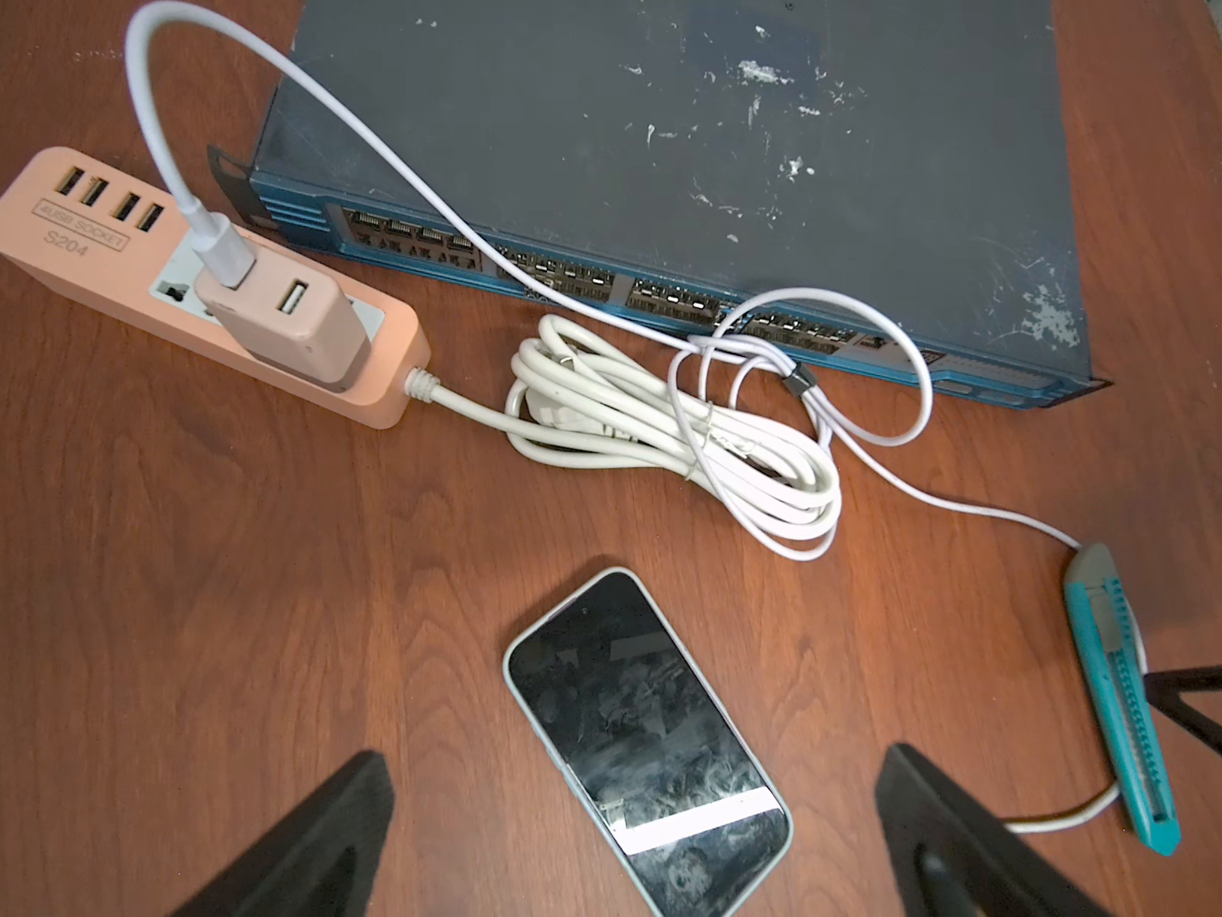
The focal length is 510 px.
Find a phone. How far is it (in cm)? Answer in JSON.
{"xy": [668, 781], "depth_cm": 23.4}
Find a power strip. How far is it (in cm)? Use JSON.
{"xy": [82, 224], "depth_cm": 20.4}
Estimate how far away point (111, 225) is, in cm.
20.6
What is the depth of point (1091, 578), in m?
0.304
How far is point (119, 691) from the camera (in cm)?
20.3
